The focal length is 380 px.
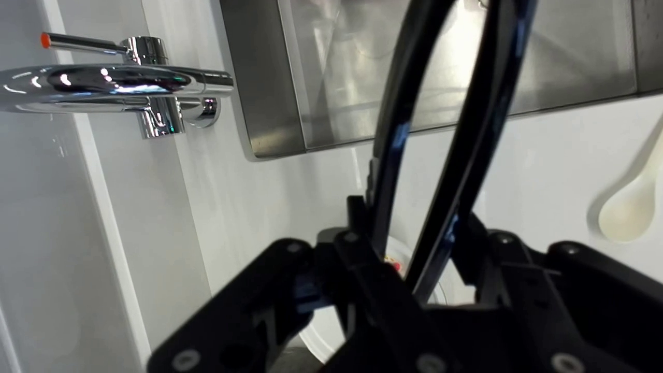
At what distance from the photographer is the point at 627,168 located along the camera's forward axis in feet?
0.986

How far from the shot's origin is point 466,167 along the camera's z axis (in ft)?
0.435

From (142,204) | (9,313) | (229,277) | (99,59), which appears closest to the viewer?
(9,313)

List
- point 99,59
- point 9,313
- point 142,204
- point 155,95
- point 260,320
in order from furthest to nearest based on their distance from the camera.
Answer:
point 142,204, point 99,59, point 9,313, point 155,95, point 260,320

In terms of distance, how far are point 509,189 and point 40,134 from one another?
0.417 m

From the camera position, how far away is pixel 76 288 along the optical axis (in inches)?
13.71

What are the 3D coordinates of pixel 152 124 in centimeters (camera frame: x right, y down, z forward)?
(-17.2, -6.0, 35.8)

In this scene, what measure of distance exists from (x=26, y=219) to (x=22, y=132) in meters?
0.075

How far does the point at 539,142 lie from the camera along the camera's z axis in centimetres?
31.9

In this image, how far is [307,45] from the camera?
422mm

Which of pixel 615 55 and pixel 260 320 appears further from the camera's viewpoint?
pixel 615 55

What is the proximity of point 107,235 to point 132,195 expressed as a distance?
0.149 ft

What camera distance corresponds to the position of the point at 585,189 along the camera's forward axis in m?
0.314

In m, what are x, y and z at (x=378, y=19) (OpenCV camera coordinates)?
(0.046, -0.174, 0.393)

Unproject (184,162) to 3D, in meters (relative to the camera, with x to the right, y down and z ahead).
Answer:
(-0.179, -0.031, 0.456)

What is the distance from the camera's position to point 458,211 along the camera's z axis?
0.455 feet

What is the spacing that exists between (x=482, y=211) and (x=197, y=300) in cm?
34.3

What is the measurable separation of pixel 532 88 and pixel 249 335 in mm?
478

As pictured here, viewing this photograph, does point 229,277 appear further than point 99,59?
Yes

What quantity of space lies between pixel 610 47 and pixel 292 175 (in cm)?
38.0

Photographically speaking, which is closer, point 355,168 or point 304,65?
point 355,168

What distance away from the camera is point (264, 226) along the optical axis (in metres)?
0.437

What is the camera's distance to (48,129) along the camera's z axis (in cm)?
34.3
